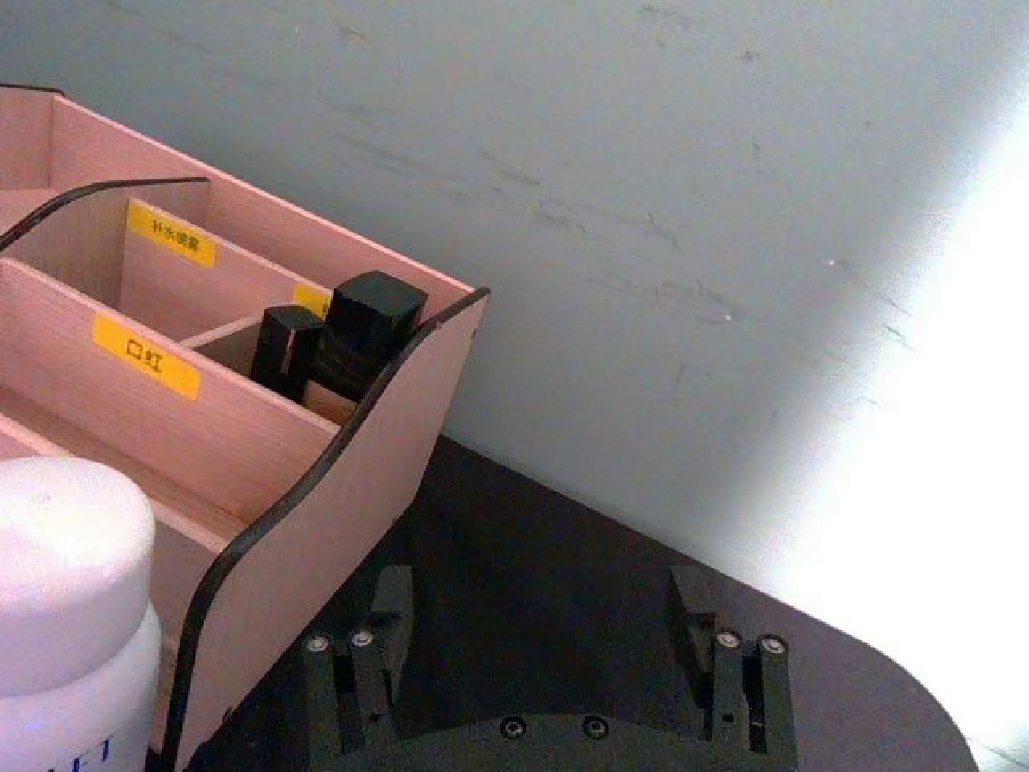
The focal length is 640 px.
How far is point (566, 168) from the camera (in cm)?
37.5
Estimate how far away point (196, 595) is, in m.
0.172
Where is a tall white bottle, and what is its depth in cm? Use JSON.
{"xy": [81, 631], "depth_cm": 10.4}
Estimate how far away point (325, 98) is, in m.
0.401
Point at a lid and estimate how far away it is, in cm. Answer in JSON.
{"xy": [76, 521], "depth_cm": 10.6}
